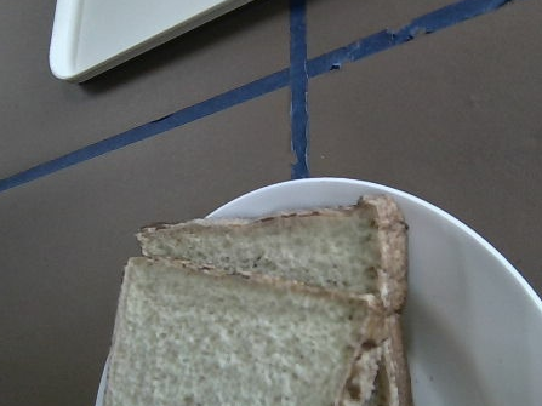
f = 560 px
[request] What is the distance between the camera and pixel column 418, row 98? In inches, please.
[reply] 9.2 inches.
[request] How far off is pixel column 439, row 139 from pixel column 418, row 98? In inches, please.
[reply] 0.9 inches.
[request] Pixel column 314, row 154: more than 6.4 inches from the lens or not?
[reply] Yes.
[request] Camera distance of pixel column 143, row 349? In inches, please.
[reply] 8.0 inches.
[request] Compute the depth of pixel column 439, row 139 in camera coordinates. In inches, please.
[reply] 8.8 inches.
